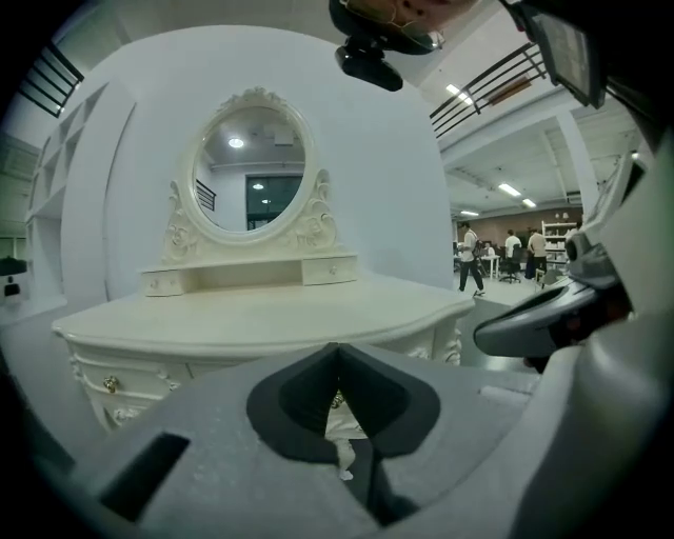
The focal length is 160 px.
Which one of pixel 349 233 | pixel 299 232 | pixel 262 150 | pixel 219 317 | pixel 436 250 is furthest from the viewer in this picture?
pixel 262 150

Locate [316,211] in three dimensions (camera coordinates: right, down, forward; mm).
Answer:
(-76, -207, 574)

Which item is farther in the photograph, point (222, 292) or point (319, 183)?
point (319, 183)

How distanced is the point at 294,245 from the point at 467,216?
6.463 meters

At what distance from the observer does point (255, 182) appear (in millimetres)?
3924

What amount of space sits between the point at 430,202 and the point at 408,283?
0.606m

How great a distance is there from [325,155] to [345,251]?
0.421 metres

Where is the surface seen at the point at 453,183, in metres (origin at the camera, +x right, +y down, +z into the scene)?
(3.034, -2.144, 3.301)

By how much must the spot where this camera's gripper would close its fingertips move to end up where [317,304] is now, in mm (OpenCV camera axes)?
(-45, 21, 187)

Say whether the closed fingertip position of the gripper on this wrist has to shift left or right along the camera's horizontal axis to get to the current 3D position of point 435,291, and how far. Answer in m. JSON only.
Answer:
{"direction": "right", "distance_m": 0.215}

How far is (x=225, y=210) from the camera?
12.341ft

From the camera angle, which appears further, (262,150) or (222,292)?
(262,150)

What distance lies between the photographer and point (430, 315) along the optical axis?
220 mm

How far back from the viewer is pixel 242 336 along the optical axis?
0.180 meters

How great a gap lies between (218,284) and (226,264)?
0.330 feet

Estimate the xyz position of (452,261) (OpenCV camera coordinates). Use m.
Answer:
(0.692, -0.026, 0.826)

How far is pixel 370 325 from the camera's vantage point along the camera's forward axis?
19.7cm

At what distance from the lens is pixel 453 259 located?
82.9 cm

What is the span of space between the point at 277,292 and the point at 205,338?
24.5 centimetres

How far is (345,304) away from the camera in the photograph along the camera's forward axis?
0.957 feet

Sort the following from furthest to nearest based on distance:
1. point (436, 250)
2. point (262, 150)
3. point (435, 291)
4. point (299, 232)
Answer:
1. point (262, 150)
2. point (436, 250)
3. point (299, 232)
4. point (435, 291)

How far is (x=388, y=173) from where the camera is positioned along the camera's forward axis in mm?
680

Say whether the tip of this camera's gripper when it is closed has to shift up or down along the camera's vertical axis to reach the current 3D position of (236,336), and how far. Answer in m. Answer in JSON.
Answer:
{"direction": "down", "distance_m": 0.040}

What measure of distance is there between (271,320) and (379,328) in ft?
0.532

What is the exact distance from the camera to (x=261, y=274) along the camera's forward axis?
476mm

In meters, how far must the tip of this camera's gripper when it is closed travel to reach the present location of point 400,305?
0.184
